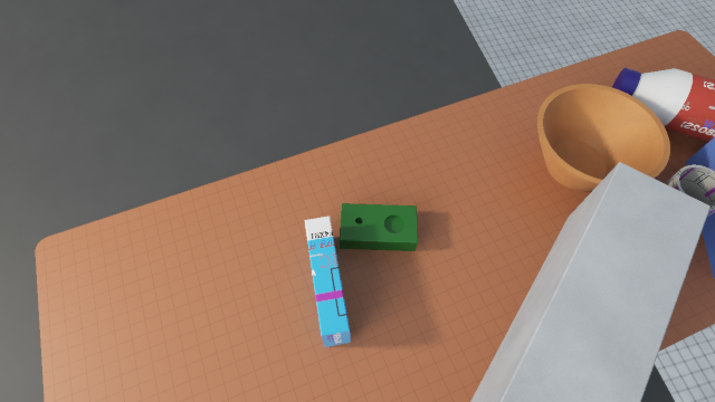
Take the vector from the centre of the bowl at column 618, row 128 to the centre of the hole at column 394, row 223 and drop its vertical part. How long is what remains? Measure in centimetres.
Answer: 18.3 cm
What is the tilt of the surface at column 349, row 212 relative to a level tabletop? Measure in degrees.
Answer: 0 degrees
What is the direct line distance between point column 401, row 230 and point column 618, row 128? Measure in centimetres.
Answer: 21.6 cm
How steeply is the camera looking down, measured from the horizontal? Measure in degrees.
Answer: 61 degrees
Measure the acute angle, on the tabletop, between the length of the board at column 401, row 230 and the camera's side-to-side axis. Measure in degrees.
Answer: 2 degrees
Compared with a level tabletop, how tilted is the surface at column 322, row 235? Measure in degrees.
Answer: 0 degrees
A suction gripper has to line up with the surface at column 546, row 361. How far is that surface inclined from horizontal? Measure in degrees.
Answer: 0 degrees
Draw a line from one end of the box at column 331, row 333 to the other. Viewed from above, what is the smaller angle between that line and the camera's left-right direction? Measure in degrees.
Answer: 79 degrees
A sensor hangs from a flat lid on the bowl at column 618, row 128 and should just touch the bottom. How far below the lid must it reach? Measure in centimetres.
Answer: 4.5 cm
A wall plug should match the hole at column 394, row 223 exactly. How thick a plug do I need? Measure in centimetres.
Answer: 1.6 cm
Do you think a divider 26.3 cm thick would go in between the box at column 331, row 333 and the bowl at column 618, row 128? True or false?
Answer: false
